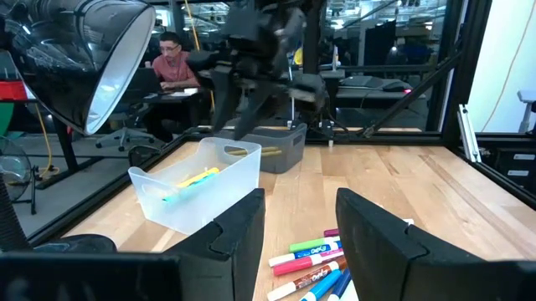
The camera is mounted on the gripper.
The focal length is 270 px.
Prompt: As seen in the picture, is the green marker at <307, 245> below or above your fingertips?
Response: Below.

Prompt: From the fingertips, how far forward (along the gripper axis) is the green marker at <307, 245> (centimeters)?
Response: Approx. 19.2 centimeters.

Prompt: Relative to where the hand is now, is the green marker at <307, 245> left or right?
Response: Right.

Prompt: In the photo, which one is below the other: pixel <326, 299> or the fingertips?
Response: Pixel <326, 299>.

